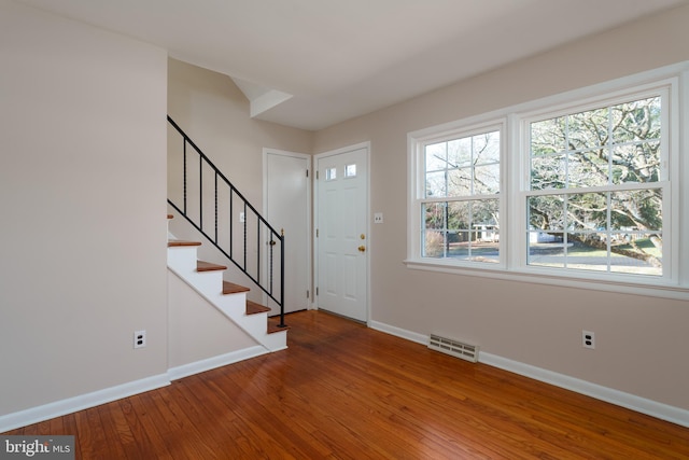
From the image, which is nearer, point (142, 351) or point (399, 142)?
point (142, 351)

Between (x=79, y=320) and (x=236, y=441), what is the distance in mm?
1335

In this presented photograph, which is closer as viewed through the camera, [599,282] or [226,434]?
[226,434]

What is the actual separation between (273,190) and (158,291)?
6.92ft

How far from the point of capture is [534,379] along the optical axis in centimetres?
261

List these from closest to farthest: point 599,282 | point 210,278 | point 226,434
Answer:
point 226,434 < point 599,282 < point 210,278

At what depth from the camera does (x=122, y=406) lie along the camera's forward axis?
7.37ft

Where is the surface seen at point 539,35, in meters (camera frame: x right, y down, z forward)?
(1.36, -1.35, 2.33)

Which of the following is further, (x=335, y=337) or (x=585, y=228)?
(x=335, y=337)

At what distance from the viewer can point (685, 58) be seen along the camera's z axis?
2.01m

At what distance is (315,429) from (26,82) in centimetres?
275

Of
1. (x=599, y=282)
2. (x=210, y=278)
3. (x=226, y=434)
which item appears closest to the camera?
(x=226, y=434)

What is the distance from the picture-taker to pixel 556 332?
253 cm

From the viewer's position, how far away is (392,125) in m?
3.69

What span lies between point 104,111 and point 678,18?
3.71 metres

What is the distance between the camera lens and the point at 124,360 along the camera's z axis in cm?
239

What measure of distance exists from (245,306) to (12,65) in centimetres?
228

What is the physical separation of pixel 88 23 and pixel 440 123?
285 cm

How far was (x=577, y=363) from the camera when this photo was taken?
2.43 meters

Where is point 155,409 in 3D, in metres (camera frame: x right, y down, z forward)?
(-1.25, 1.19, 2.21)

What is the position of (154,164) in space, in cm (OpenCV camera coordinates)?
(-142, -49, 250)

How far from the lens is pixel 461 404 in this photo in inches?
89.0

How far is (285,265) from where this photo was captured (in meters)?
4.43
